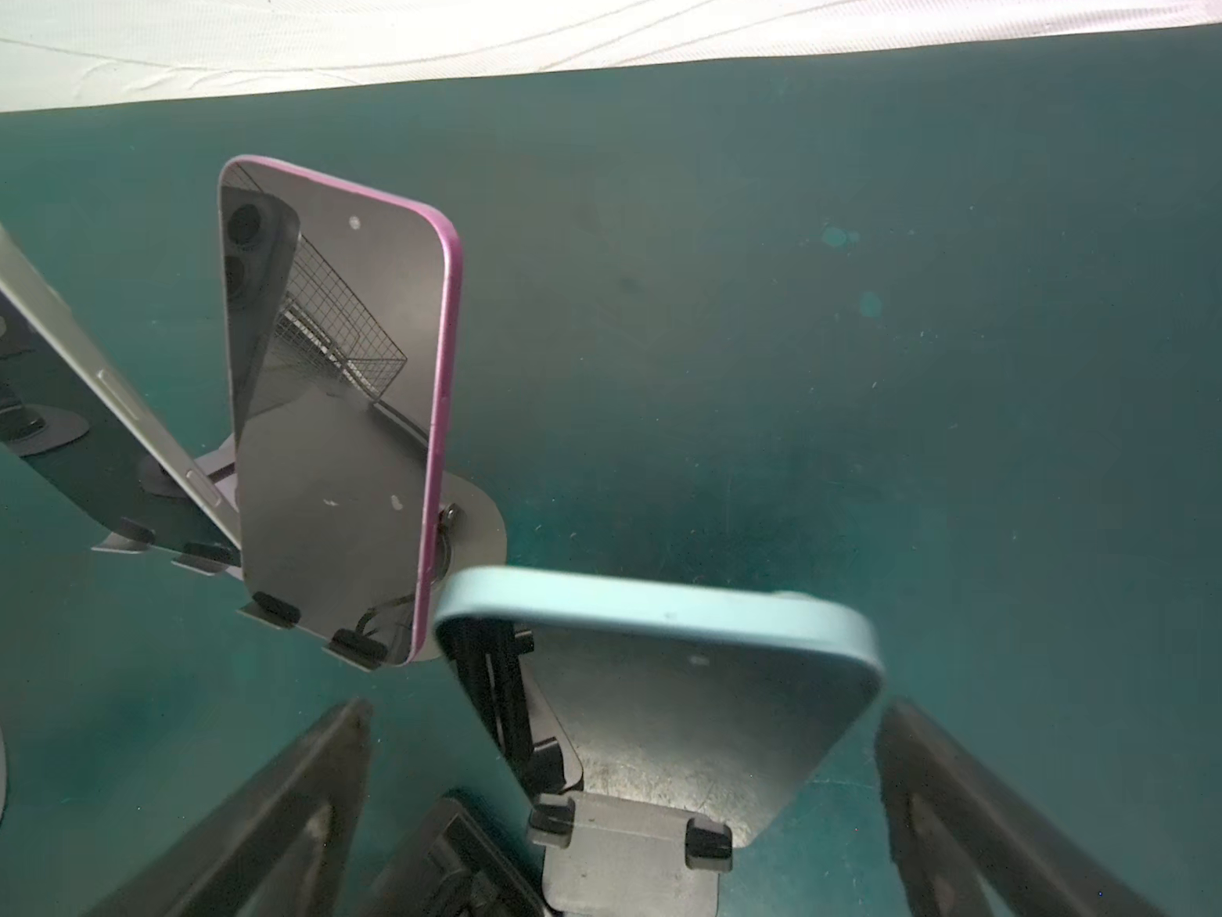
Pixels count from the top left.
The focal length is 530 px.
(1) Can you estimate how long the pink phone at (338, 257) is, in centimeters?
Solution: 15.0
